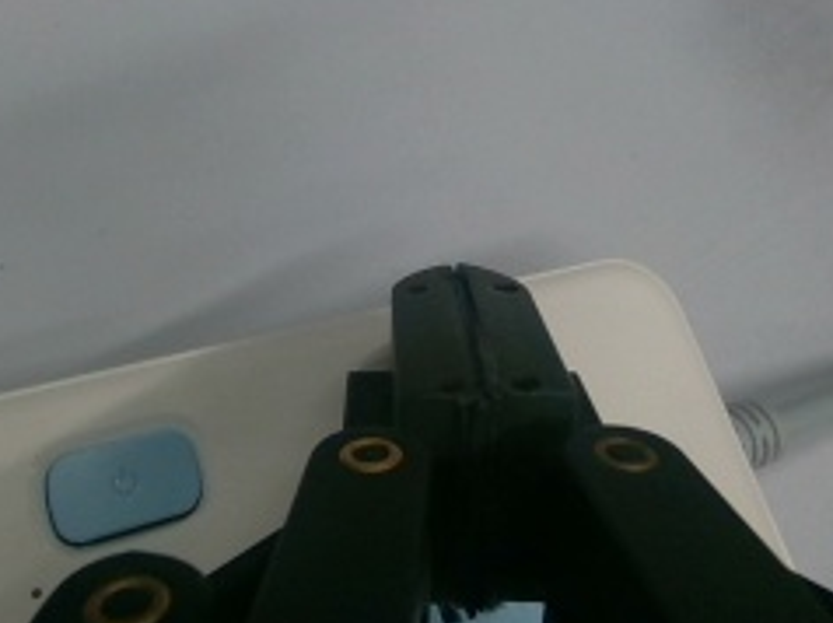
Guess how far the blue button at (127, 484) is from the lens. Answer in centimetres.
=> Roughly 9.6 centimetres.
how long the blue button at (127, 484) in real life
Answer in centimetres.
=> Roughly 1.8 centimetres.
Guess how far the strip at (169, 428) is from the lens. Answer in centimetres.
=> Roughly 10.0 centimetres.
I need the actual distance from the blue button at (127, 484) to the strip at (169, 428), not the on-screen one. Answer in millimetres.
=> Roughly 9 millimetres.
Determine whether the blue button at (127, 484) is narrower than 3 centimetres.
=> Yes.
